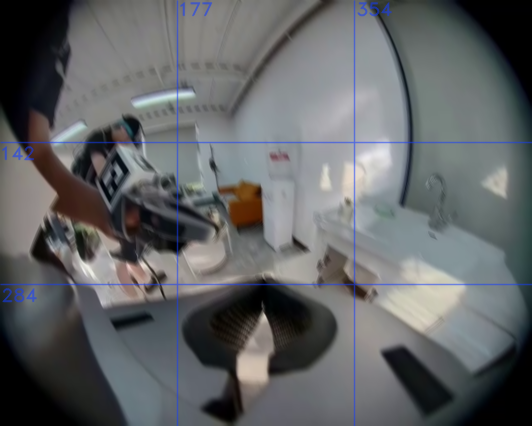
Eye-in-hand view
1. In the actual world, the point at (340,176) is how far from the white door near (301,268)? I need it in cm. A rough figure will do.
77 centimeters
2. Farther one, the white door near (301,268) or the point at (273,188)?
I think the point at (273,188).
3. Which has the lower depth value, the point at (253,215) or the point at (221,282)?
The point at (221,282), I think.
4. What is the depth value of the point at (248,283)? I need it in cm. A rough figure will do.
Approximately 10 centimeters.
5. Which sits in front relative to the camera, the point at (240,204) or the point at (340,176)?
The closer one is the point at (340,176).
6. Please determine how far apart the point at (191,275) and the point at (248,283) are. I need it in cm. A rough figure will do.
It comes to 144 centimeters.
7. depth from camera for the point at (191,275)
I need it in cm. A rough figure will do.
It's 115 centimeters away.
